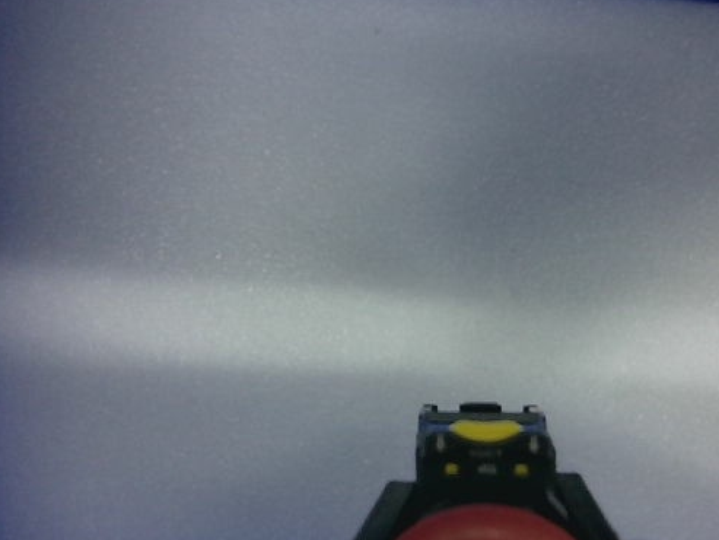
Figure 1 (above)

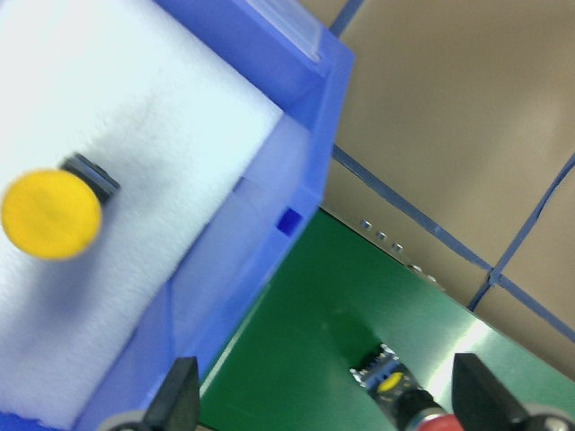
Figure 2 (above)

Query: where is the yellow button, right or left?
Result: left
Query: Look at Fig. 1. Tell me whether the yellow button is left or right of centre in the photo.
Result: right
